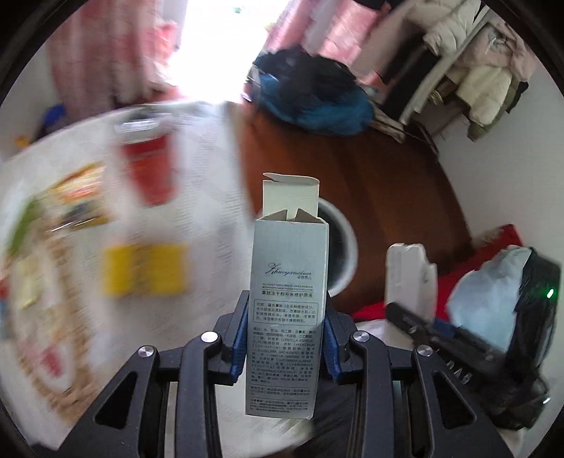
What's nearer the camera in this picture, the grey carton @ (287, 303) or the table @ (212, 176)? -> the grey carton
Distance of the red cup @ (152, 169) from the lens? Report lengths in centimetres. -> 18 centimeters
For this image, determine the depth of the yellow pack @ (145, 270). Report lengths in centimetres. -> 21 centimeters
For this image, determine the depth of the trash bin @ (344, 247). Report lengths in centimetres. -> 52 centimeters
